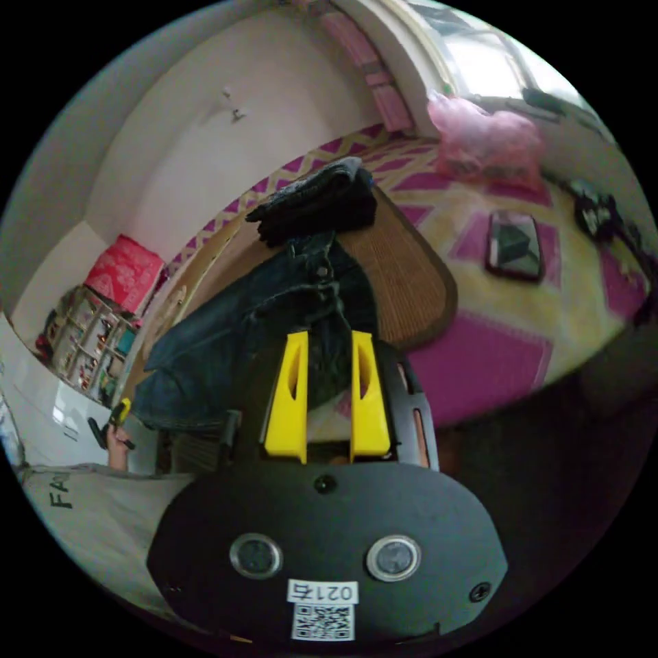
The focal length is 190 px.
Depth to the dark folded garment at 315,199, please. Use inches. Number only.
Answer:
17
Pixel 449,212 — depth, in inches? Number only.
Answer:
13
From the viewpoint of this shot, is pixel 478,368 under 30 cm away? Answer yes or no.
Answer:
yes
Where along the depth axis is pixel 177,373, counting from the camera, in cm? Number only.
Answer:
50
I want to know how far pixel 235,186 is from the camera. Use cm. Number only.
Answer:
154
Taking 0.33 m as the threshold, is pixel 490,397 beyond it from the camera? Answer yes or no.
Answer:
no
